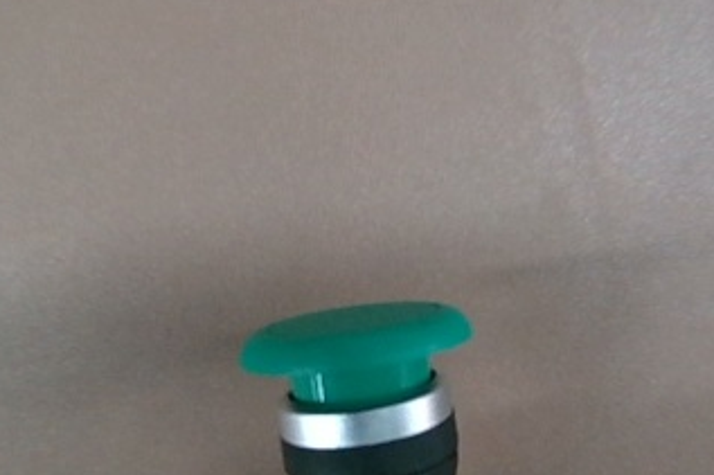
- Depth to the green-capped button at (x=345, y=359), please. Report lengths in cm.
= 13.7
